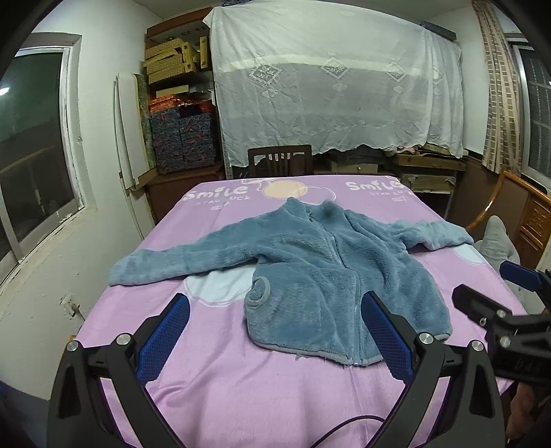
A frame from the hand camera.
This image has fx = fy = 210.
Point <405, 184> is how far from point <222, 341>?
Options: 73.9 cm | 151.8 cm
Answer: 151.8 cm
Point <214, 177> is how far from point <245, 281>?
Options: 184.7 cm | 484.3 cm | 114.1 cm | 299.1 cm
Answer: 114.1 cm
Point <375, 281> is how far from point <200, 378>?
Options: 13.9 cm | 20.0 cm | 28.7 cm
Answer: 28.7 cm
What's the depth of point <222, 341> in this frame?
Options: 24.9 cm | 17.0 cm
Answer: 24.9 cm
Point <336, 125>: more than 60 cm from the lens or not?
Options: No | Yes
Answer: Yes
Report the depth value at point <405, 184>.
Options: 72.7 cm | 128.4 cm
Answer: 128.4 cm
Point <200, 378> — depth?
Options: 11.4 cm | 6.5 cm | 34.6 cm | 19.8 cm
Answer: 19.8 cm
